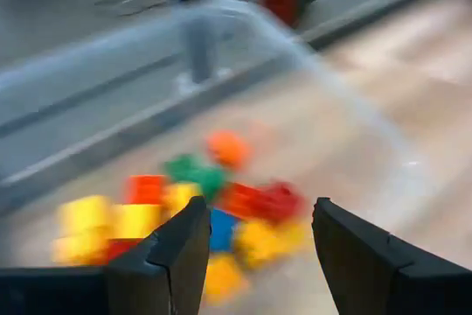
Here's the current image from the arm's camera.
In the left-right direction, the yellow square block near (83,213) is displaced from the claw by 14.6 cm to the left.
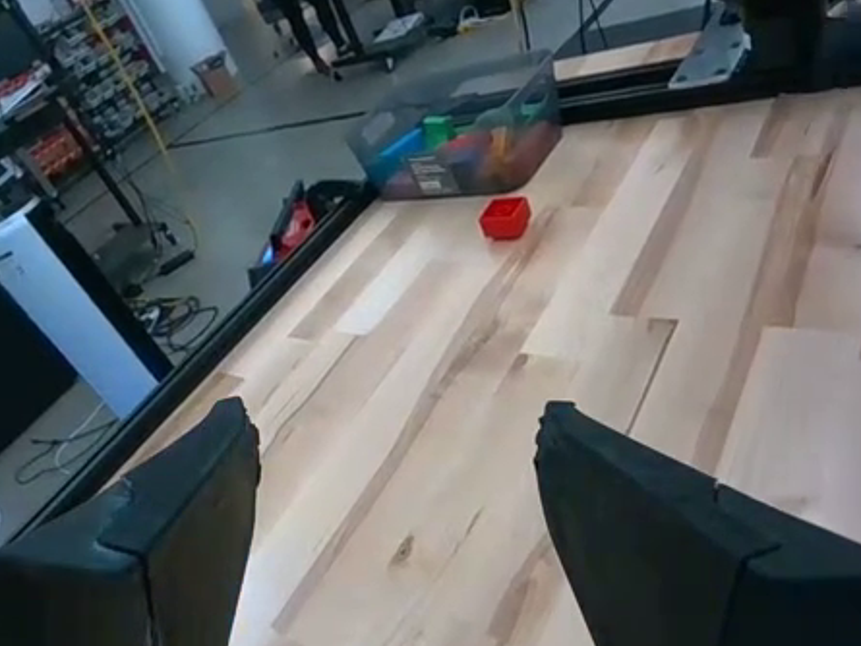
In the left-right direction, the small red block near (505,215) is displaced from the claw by 12.4 cm to the right.
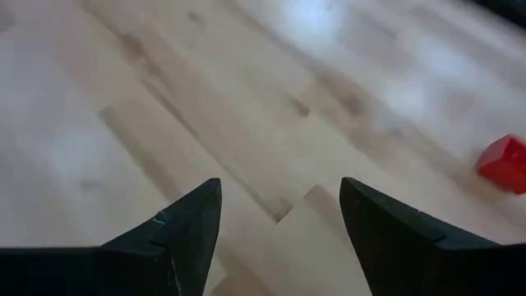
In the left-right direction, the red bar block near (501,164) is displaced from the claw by 16.5 cm to the right.
